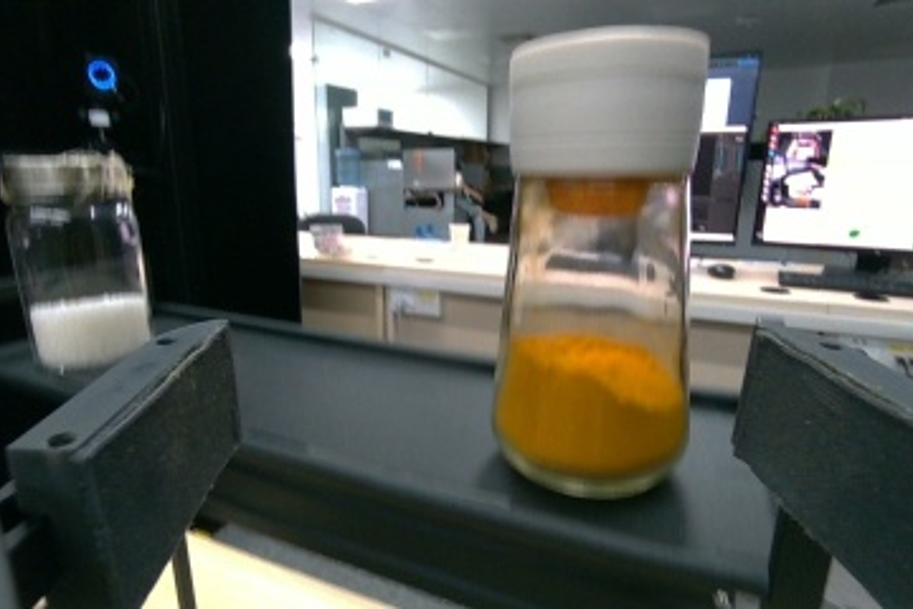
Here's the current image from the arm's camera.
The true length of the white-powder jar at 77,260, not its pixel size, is 9.6 cm.
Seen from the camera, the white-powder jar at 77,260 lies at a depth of 24.8 cm.
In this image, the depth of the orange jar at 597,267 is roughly 15.1 cm.
